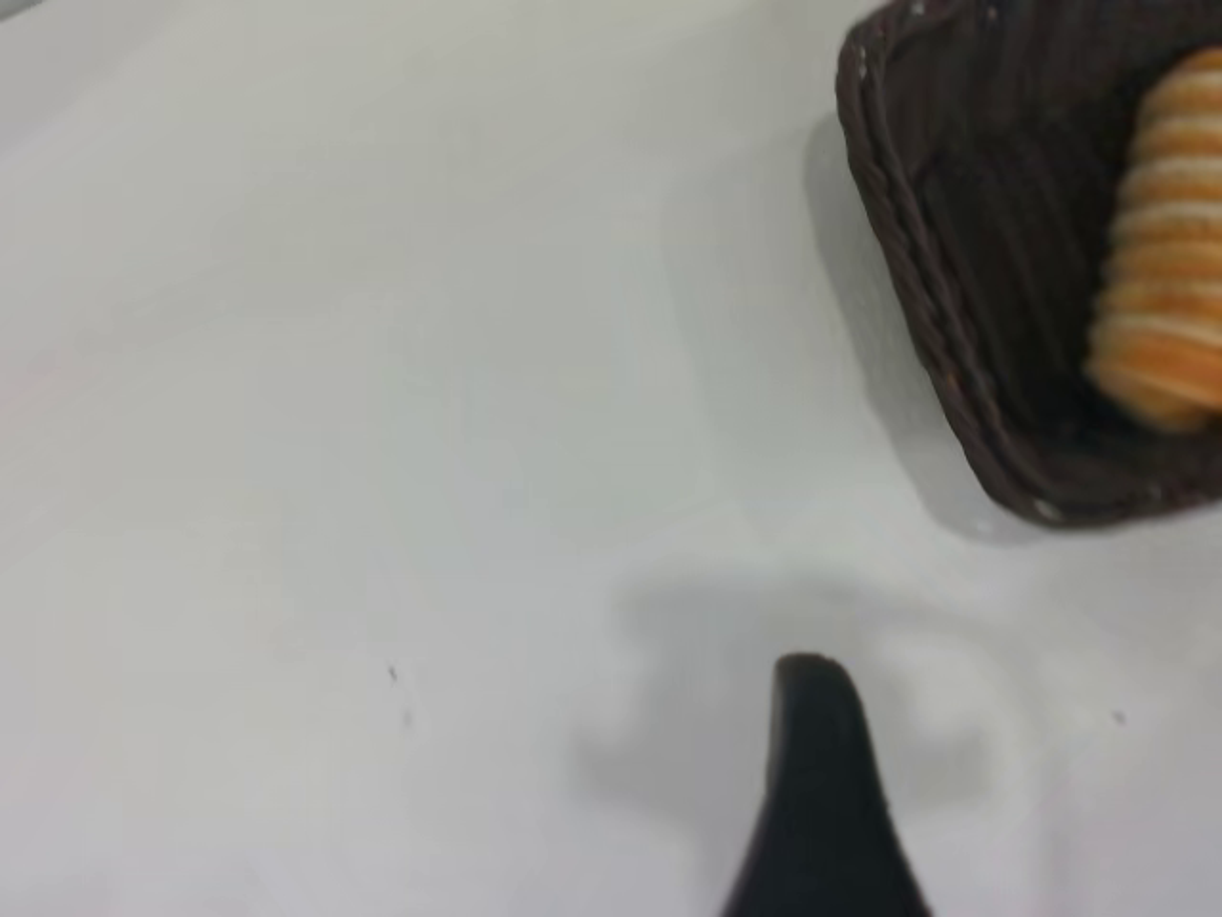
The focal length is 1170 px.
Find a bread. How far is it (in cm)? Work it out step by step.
Pixel: (1165, 289)
Opposite edges: (1154, 86), (1154, 426)
Apparent size = 426 - 86 = 340 px
Physical size ≈ 13.0 cm
Distance = focal length · physical size / apparent size = 1170 · 13.0 / 340 = 44.7 cm
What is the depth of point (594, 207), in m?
0.514
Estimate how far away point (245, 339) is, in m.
0.531
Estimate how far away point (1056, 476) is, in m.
0.386
